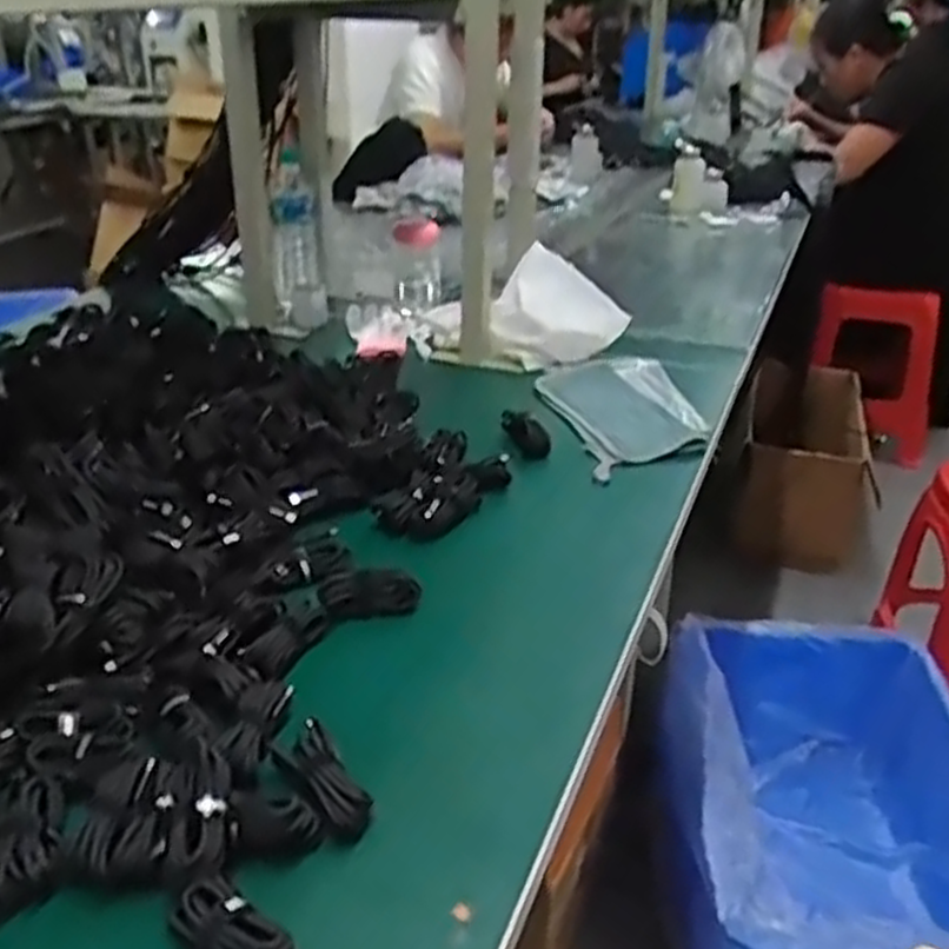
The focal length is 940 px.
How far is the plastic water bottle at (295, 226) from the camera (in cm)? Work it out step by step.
Edge pixels: (283, 147), (306, 331)
True size ~ 27.2 cm
Size in pixels = sqrt((306 - 283)**2 + (331 - 147)**2) = 185 px
Depth = focal length * true size / size in pixels = 940 * 27.2 / 185 = 138.2 cm
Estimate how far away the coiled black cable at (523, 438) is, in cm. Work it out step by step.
Edge pixels: (506, 409), (542, 459)
True size ~ 6.6 cm
Size in pixels = sqrt((542 - 506)**2 + (459 - 409)**2) = 62 px
Depth = focal length * true size / size in pixels = 940 * 6.6 / 62 = 100.1 cm
